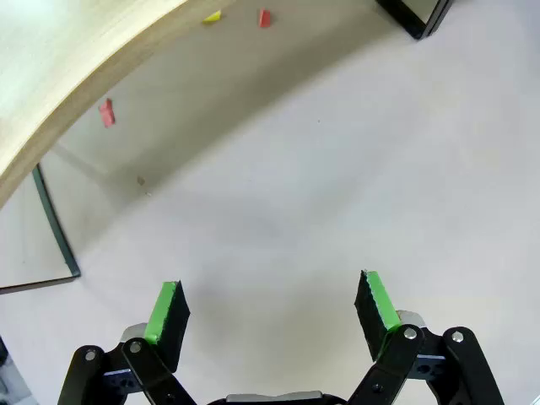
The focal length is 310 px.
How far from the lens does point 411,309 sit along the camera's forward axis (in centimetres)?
21.8

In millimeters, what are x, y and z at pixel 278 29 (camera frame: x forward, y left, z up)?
(246, -7, 161)

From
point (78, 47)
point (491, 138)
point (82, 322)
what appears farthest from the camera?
point (82, 322)

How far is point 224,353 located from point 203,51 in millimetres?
267

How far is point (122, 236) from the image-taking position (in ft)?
0.816

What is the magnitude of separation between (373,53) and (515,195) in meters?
0.181

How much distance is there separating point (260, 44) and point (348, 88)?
88mm

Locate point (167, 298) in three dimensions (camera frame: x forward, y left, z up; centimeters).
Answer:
(12.0, 4.3, -3.8)

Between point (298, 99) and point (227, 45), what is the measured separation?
0.086m

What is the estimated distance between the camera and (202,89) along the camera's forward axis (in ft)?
0.818

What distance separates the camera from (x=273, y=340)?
0.228 metres

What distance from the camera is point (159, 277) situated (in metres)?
0.243

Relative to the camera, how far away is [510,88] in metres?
0.217

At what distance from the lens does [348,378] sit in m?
0.219

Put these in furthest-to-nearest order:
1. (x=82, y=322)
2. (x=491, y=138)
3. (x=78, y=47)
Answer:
(x=82, y=322) > (x=491, y=138) > (x=78, y=47)

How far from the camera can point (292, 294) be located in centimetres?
23.0

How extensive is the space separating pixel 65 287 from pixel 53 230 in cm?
5.9

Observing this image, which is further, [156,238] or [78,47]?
[156,238]

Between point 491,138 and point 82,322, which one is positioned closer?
point 491,138

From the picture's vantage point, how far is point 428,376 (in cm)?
9.0

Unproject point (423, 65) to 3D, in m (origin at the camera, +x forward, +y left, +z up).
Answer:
(0.229, -0.137, 0.126)

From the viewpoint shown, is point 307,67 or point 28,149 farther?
point 307,67

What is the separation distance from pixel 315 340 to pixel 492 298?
0.531 feet
